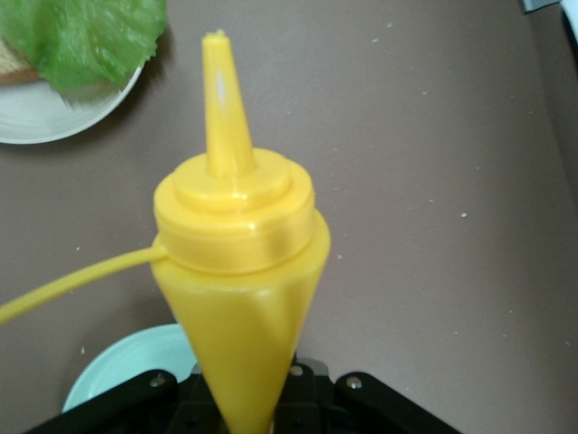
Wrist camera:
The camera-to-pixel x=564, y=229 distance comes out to 34.3cm.
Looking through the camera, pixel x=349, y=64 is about 31.3cm away.
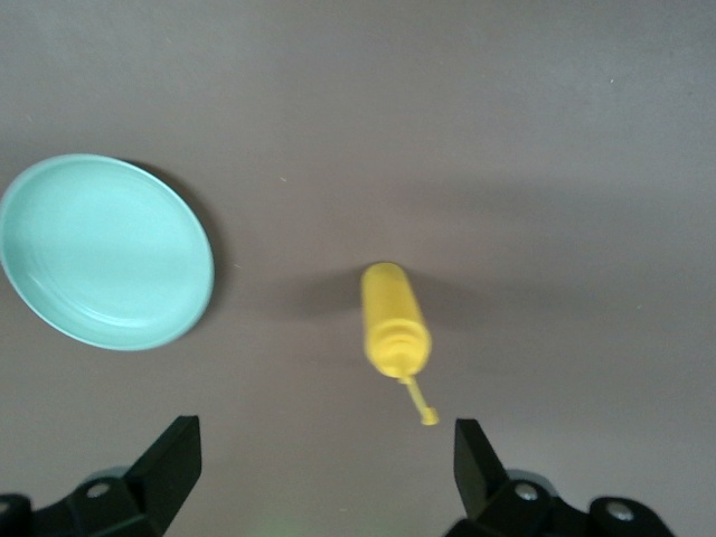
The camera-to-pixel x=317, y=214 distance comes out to 42.9cm.
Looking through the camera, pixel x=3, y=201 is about 39.1cm away.
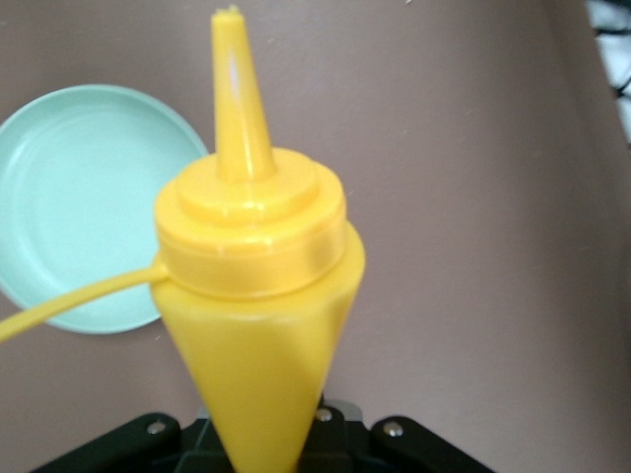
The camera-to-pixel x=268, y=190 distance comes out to 7.2cm.
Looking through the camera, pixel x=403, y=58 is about 36.6cm away.
